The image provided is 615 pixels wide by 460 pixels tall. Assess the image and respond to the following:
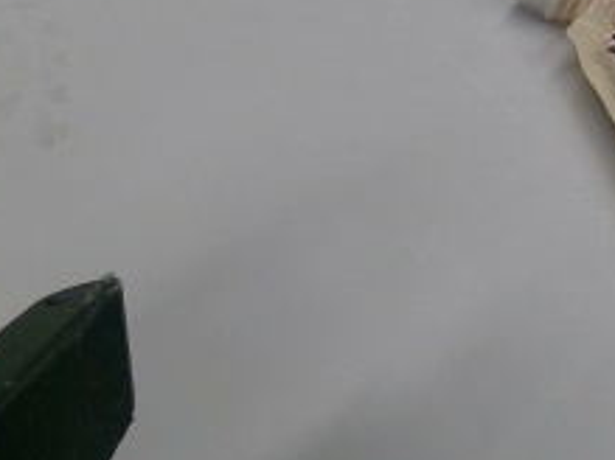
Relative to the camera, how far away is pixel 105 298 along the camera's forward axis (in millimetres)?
88

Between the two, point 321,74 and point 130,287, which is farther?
point 321,74

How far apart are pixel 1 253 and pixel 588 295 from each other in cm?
17.0

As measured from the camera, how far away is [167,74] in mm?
234

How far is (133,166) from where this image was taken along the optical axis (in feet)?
0.674

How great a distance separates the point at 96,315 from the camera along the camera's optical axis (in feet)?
0.278

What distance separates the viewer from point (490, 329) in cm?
15.2

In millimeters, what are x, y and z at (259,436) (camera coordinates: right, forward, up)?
(-11, 142, -49)

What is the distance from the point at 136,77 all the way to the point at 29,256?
84 mm

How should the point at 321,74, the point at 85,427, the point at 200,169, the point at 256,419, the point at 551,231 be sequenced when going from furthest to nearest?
the point at 321,74 > the point at 200,169 > the point at 551,231 > the point at 256,419 > the point at 85,427

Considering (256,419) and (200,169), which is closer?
(256,419)

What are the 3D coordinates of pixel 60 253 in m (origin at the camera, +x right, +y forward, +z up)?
(-0.074, 0.186, -0.007)

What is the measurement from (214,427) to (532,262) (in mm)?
94

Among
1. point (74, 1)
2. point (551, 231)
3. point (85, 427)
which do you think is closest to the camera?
point (85, 427)

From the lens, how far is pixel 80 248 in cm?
18.6

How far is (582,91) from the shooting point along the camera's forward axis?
0.201m

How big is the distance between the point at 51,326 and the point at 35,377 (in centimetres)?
1.1

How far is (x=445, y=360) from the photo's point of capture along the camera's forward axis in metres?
0.149

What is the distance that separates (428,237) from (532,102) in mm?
66

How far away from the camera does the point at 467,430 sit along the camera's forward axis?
0.137 metres

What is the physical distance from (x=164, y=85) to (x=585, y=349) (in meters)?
0.169

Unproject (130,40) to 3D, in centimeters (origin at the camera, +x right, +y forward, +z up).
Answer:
(-7.0, 25.0, 7.5)

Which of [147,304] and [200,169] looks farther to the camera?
[200,169]
